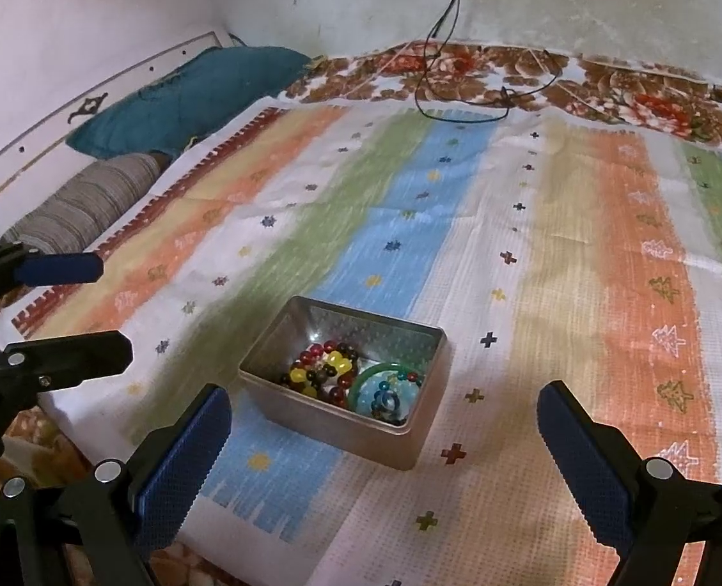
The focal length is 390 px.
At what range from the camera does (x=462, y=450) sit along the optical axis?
0.902 feet

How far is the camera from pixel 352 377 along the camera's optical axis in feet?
1.120

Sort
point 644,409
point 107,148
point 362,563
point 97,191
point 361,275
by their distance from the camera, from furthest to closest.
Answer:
point 107,148
point 97,191
point 361,275
point 644,409
point 362,563

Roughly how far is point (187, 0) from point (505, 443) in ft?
4.987

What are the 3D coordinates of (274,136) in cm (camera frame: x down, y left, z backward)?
(-34.4, 19.7, -80.9)

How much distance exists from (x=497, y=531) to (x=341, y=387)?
0.177 metres

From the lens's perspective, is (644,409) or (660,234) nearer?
(644,409)

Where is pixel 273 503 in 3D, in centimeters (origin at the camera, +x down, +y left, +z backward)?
(15.9, 6.8, -26.2)

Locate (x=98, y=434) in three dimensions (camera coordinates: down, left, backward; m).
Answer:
(0.147, 0.275, -0.323)

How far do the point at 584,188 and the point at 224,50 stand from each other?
115.9 cm

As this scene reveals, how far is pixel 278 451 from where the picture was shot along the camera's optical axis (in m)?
0.300

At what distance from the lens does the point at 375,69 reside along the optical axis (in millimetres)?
958

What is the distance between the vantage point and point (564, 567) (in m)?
0.190

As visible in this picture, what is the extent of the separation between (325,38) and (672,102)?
101.0cm

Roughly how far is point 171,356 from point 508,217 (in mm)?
435

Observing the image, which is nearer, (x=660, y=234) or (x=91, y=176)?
(x=660, y=234)

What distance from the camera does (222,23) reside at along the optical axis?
1130 millimetres

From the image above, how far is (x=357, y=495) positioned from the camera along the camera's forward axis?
261 mm

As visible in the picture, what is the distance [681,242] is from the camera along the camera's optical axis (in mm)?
378

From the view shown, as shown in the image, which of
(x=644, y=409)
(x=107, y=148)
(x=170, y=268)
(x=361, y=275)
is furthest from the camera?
(x=107, y=148)

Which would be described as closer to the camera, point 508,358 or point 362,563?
point 362,563

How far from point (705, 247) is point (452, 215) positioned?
0.356 metres

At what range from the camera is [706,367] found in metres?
0.262
